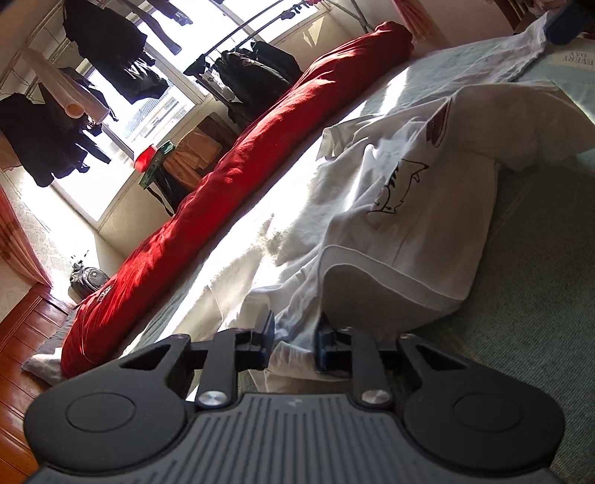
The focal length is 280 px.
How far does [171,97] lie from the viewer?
6.610 ft

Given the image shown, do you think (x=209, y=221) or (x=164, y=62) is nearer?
(x=209, y=221)

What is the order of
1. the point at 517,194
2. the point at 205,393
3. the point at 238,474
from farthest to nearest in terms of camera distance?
the point at 517,194 > the point at 205,393 > the point at 238,474

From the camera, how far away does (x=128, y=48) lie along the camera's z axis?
1.21 meters

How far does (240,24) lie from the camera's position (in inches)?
73.07

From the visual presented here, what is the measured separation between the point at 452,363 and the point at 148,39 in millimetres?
2840

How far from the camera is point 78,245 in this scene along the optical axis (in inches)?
71.90

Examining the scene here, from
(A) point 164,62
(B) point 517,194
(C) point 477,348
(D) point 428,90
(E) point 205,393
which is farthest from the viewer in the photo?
(A) point 164,62

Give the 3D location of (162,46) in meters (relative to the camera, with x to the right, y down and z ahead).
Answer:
(-1.165, -1.801, 1.747)

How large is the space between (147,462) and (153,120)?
2641mm

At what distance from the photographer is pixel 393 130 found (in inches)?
12.49

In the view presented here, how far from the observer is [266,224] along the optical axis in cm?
33.4

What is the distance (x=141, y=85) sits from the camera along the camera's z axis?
1457 millimetres

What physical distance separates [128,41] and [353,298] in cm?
209.9

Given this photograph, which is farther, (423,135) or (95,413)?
(423,135)

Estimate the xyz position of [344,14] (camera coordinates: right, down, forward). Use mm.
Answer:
(456, -2149, 1812)

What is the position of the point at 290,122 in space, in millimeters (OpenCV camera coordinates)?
(-10, -329, 660)

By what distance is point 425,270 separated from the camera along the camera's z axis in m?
0.14

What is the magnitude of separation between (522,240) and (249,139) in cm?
70.0

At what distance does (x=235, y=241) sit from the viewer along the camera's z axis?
1.760 feet

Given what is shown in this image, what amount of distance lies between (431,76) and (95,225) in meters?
2.82

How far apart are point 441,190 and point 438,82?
352mm
